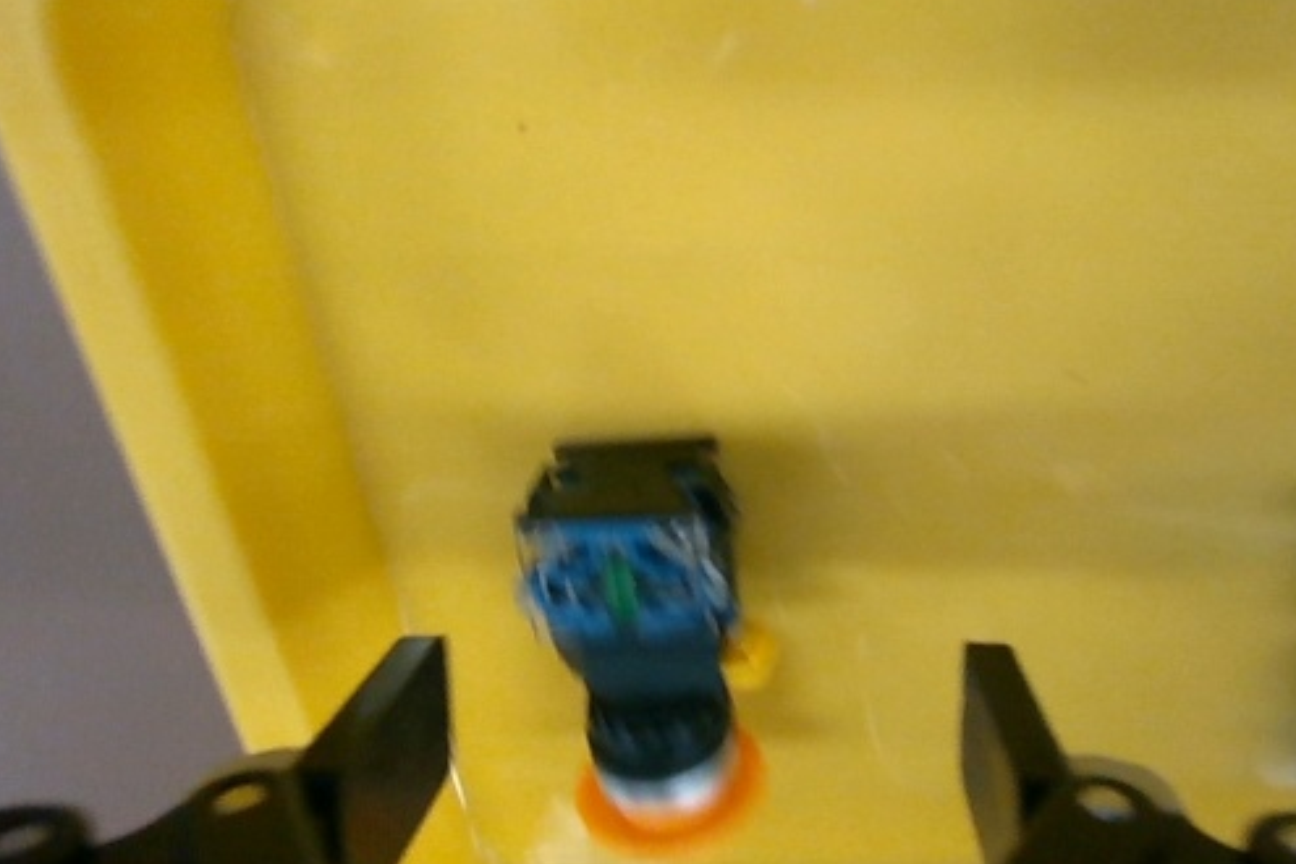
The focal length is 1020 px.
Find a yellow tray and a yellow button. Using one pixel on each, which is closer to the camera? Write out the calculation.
Yellow tray: at (174, 200), depth ≈ 16.2 cm
Yellow button: at (752, 658), depth ≈ 21.2 cm
Comparison: 16.2 < 21.2
Closer to the camera: yellow tray
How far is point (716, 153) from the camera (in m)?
0.18
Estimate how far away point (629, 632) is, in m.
0.18
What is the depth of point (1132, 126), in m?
0.17
